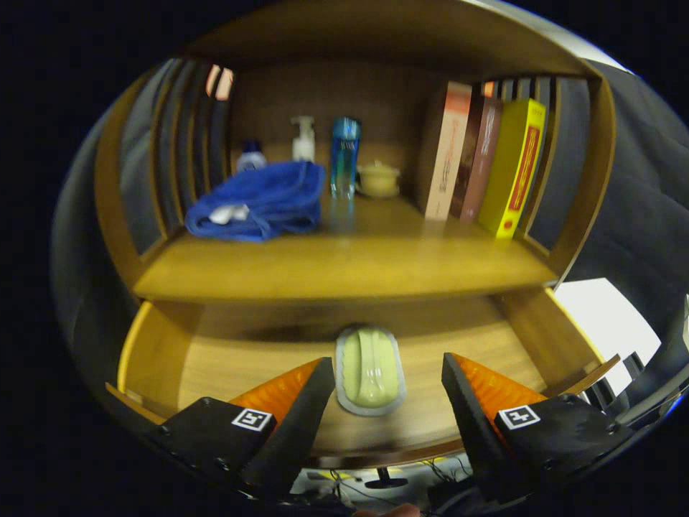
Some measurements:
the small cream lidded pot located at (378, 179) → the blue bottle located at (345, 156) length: 83 mm
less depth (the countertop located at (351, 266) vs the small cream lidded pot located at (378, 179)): The countertop
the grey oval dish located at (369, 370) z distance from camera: 235 mm
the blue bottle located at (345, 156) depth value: 412 mm
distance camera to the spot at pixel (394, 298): 208 mm
